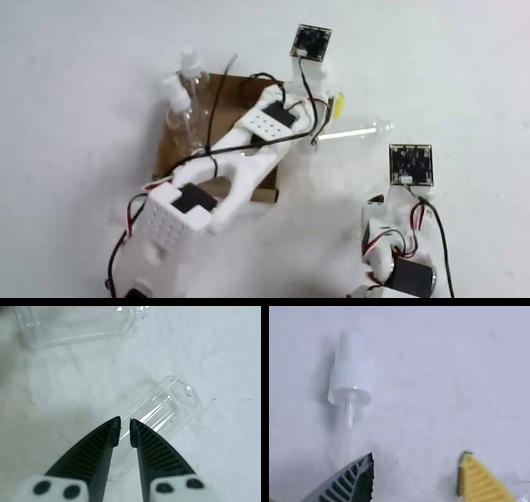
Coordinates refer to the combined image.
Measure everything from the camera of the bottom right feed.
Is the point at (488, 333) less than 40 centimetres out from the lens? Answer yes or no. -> yes
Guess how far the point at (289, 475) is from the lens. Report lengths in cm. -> It's 15.6 centimetres away.
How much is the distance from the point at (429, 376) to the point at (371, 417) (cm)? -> I'd say 4.7 centimetres.
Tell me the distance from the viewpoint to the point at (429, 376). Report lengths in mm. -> I'd say 185 millimetres.
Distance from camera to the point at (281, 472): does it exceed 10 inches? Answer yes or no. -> no
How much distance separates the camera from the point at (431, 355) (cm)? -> 19.1 centimetres, roughly.
